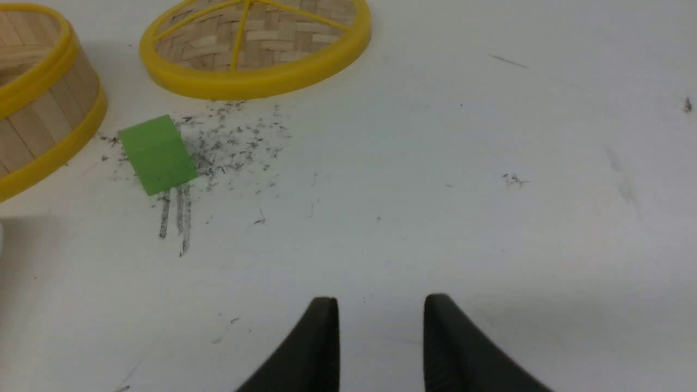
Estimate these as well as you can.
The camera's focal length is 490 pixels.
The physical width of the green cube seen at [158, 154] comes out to 0.035 meters.
